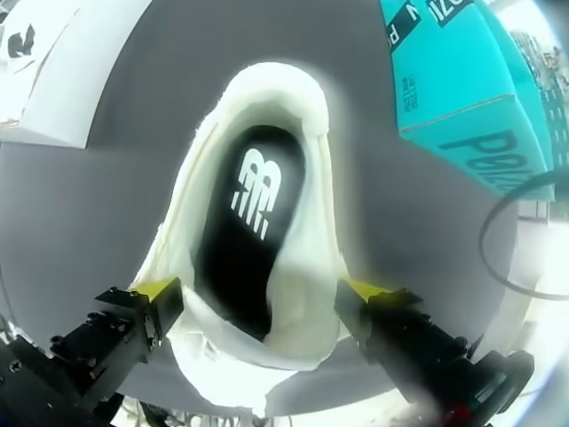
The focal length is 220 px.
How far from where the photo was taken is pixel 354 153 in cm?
20.6

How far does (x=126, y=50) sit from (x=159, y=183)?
0.563 feet

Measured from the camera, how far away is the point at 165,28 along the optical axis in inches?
5.90

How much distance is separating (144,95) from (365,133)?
0.229m

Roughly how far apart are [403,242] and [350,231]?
0.078m

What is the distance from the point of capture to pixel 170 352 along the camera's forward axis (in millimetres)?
184

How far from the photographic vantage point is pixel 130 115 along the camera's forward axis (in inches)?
6.13

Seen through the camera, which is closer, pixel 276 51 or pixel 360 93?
pixel 276 51

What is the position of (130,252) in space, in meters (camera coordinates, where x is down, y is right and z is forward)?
(0.040, -0.146, 0.168)

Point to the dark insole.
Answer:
(249, 232)

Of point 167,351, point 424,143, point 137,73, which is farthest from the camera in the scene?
point 424,143

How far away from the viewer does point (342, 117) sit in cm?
20.0

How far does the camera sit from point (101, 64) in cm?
12.1

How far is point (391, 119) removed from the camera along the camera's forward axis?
0.699 feet

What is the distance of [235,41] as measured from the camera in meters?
0.170

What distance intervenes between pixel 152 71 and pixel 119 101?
0.152 feet

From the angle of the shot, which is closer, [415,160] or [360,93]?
[360,93]

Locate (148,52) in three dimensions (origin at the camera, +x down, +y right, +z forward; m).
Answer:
(-0.173, -0.141, 0.150)
